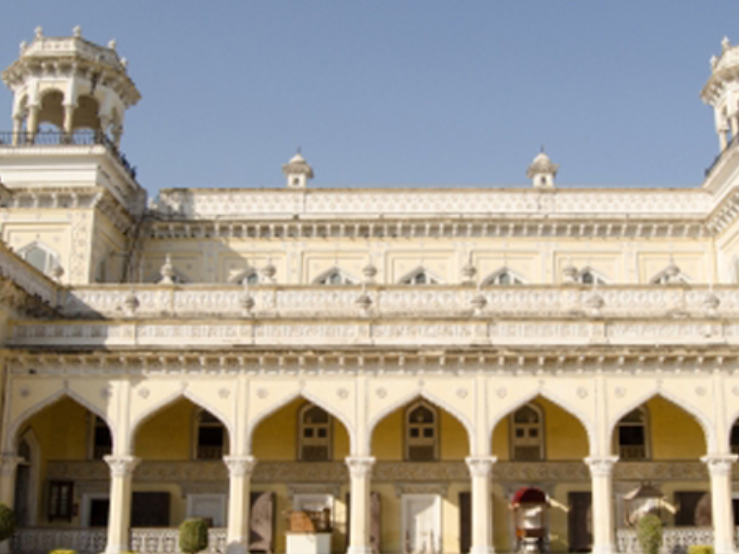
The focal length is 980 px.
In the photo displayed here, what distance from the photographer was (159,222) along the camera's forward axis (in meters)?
36.5

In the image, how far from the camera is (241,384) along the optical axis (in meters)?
27.0

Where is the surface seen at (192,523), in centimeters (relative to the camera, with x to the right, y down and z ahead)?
(-451, 630, 2506)

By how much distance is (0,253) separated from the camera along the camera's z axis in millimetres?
26974

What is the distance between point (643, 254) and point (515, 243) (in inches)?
185

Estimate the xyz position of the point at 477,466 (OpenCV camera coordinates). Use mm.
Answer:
(2909, 5096, 26055)

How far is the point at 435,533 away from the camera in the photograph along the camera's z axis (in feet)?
95.4

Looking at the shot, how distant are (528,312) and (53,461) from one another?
49.9 ft

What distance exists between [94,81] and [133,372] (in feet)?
44.6

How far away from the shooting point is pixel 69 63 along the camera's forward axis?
3554 centimetres

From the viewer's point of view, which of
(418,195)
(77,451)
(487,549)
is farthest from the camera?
(418,195)

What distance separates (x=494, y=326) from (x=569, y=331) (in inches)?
85.9

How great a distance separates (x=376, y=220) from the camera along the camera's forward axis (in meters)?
35.5

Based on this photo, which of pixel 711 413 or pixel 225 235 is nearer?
pixel 711 413

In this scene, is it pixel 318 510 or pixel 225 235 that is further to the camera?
pixel 225 235

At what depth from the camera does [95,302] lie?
30669mm

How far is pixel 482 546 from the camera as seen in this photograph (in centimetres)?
2543

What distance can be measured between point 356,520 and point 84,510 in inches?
359

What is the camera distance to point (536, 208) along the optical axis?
3598cm

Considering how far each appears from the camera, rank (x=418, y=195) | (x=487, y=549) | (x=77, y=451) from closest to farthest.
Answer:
1. (x=487, y=549)
2. (x=77, y=451)
3. (x=418, y=195)

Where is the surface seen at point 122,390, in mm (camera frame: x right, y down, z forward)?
(-6805, 3145, 27269)

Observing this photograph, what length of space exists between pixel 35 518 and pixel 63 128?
14.5 metres

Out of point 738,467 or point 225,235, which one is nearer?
point 738,467
